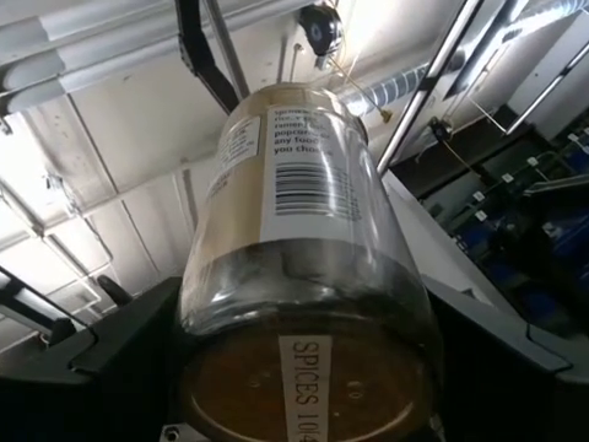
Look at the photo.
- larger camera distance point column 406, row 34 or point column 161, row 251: point column 161, row 251
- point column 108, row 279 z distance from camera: 3.88 m
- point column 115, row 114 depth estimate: 2.49 m
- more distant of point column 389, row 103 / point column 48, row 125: point column 389, row 103
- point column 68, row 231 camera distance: 3.07 m
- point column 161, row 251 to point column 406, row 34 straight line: 3.14 m
